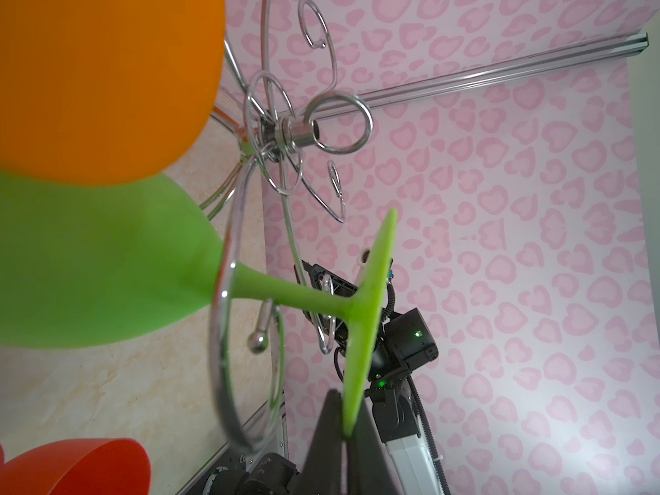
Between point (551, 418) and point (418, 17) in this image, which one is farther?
point (551, 418)

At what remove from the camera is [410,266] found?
74.8cm

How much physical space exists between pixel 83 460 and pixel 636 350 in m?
0.993

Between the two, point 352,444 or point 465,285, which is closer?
point 352,444

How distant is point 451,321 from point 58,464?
72.9 centimetres

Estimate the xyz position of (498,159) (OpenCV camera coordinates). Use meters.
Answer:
(0.436, -0.211, 0.693)

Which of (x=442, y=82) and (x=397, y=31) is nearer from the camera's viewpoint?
(x=397, y=31)

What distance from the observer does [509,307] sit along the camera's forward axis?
683 millimetres

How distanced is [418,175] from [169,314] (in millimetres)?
739

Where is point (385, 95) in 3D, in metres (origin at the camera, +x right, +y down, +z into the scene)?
(0.151, -0.383, 0.738)

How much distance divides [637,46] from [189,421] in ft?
3.829

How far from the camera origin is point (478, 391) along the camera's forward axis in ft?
2.272

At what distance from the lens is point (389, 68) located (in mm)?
662

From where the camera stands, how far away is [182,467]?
18.08 inches

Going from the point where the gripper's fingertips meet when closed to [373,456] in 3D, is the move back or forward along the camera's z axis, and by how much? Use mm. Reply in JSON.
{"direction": "back", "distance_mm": 29}

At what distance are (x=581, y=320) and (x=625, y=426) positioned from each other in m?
0.235

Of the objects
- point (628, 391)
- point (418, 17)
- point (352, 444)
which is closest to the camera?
point (352, 444)

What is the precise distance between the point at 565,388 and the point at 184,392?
2.753ft

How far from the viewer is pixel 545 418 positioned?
0.651 meters

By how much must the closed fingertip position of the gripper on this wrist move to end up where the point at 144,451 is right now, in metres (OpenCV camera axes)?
(-0.150, 0.100, 0.132)

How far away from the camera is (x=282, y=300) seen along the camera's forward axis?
9.8 centimetres

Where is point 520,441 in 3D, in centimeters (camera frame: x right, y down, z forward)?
(47.3, 44.9, 66.1)

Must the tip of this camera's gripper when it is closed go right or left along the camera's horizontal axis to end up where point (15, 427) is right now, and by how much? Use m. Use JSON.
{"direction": "left", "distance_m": 0.308}

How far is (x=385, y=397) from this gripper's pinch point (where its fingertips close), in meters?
0.336

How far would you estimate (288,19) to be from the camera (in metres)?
0.519

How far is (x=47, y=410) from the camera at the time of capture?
30.7 cm

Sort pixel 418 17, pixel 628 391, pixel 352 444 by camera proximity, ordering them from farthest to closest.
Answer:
pixel 628 391, pixel 418 17, pixel 352 444
